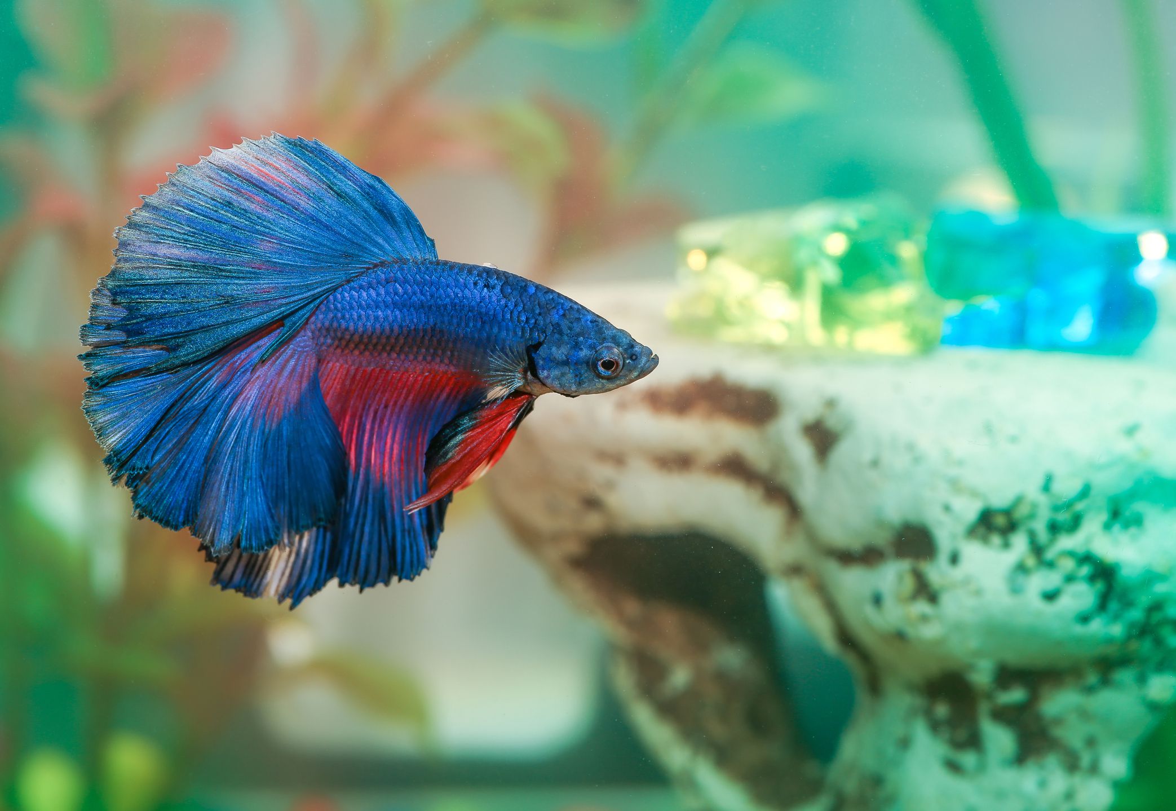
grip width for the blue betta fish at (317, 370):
0.048 m.
